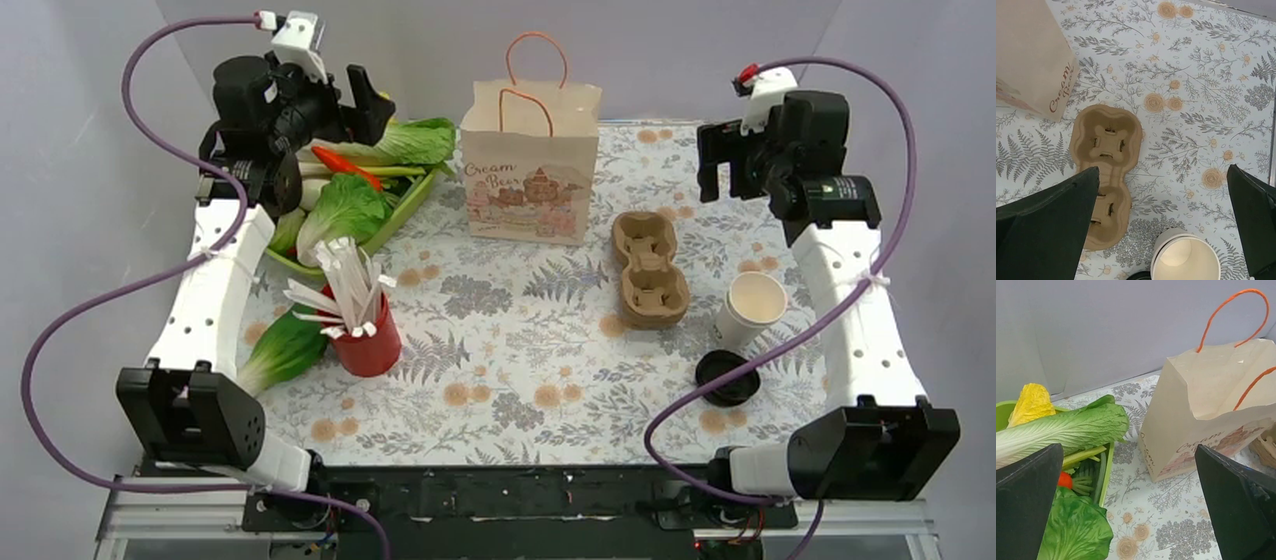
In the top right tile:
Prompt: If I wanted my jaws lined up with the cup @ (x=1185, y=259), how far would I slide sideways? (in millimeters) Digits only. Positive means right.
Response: 34

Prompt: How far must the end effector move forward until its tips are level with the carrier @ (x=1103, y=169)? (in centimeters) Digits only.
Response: 11.0

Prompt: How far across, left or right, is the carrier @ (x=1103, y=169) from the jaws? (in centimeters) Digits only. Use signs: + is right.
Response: -9.2

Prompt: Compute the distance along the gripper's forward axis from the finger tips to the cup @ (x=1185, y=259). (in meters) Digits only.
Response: 0.011

